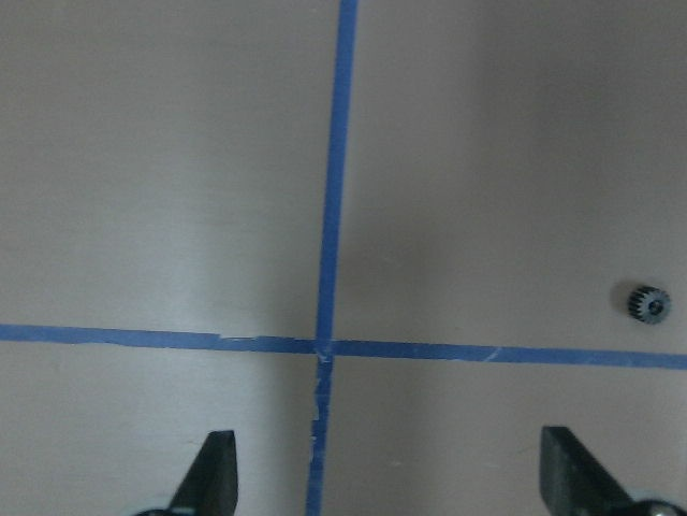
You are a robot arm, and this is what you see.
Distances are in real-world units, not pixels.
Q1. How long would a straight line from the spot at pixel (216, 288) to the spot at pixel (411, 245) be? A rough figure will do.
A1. Somewhere around 5 inches.

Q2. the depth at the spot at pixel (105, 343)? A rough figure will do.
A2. Maybe 12 inches.

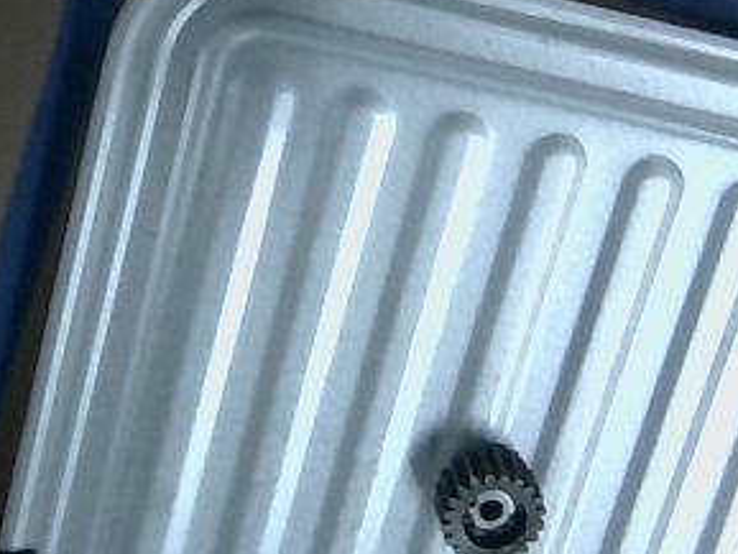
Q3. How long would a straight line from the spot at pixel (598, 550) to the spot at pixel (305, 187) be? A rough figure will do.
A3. Somewhere around 4 inches.

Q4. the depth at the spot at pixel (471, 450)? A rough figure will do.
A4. Maybe 10 inches.

